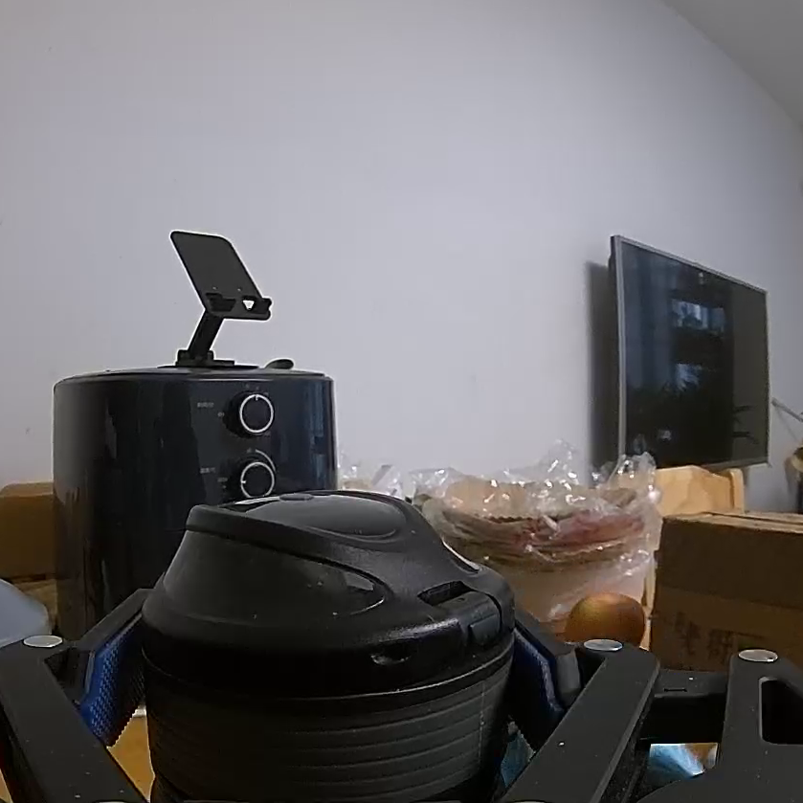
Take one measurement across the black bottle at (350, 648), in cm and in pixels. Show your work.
True span ≈ 5.9 cm
Opposite edges: (143, 648), (514, 648)
Span in the image = 514 − 143 = 371 px
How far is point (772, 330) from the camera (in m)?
2.21
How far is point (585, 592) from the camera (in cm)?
68.2
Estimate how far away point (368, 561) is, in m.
0.11
